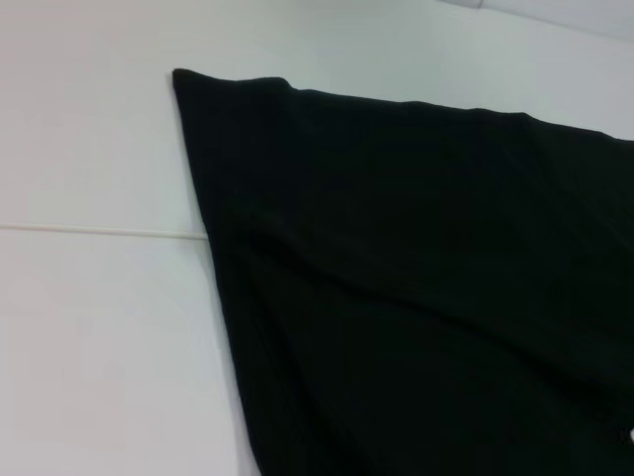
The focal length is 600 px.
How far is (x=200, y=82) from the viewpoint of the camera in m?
0.445

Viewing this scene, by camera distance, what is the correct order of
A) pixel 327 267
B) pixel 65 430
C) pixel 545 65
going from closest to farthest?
1. pixel 65 430
2. pixel 327 267
3. pixel 545 65

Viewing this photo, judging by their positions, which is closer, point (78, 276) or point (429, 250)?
point (78, 276)

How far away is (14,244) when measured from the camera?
10.88 inches

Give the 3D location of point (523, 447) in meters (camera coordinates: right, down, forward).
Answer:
(0.092, 0.089, 0.263)

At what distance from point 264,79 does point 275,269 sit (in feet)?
0.727

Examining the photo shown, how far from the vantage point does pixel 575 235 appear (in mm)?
430

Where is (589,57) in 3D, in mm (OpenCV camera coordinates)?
(397, -263, 865)

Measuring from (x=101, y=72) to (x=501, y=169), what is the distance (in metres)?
0.309

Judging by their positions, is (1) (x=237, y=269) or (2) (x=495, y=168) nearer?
(1) (x=237, y=269)

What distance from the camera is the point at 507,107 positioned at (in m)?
0.606

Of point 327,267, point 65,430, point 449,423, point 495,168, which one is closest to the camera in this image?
point 65,430

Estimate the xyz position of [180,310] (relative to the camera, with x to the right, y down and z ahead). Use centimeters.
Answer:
(-5.8, 3.1, 27.3)

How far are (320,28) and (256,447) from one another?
20.02 inches

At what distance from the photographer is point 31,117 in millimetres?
358

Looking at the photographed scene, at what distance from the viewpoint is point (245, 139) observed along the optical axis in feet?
1.312

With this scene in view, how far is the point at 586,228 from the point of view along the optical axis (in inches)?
17.43

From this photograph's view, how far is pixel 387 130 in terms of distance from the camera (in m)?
0.479

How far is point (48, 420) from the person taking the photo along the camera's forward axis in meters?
0.216

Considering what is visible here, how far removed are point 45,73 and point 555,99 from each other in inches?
20.50

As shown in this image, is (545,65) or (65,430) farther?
(545,65)

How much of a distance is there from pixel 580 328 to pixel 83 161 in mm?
294

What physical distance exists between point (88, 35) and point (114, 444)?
1.162 ft
